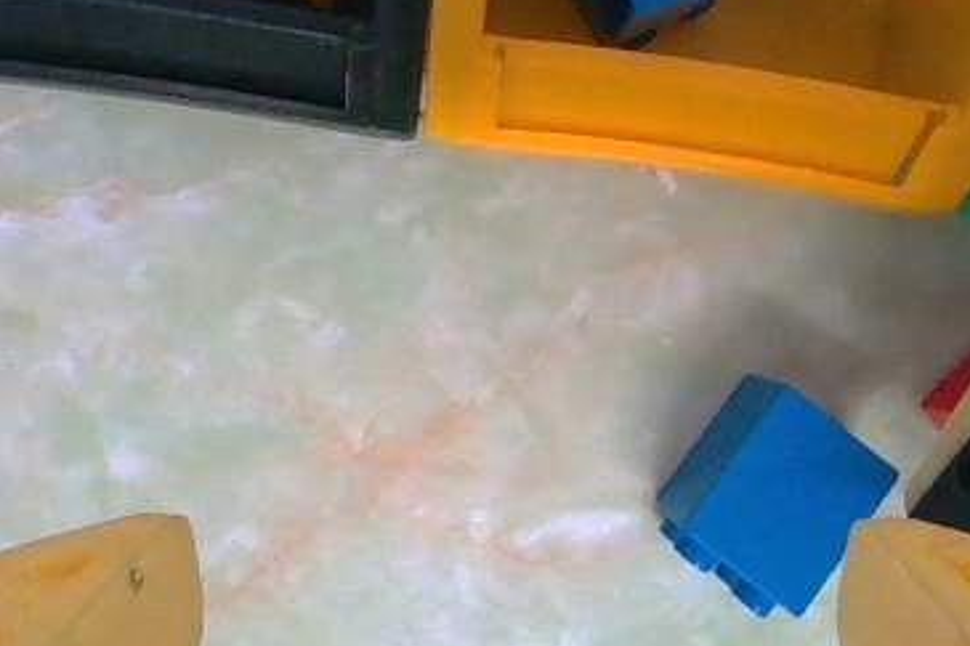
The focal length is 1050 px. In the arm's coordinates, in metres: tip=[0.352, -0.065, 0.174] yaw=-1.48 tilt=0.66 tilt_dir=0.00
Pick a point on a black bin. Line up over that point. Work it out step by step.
Black bin: at (139, 49)
Going straight down, the gripper lands at: (478, 397)
Offset right in the picture ≈ -0.074 m
Offset up in the picture ≈ 0.074 m
Picture right, in the arm's axes = (cos(yaw), sin(yaw)) = (cos(-1.48), sin(-1.48)) = (0.091, -0.996)
Picture up, in the arm's axes = (-sin(yaw), cos(yaw)) = (0.996, 0.091)
Move = offset right × picture right + offset up × picture up = -0.074 × (0.091, -0.996) + 0.074 × (0.996, 0.091) = (0.067, 0.080) m
Target = tip + move = (0.352, -0.065) + (0.067, 0.080) = (0.419, 0.015) m
Distance to move = √(0.067² + 0.080²) = 0.104 m
Lined up before the move (within 0.02 m)? 0.104 ≥ 0.02, so no
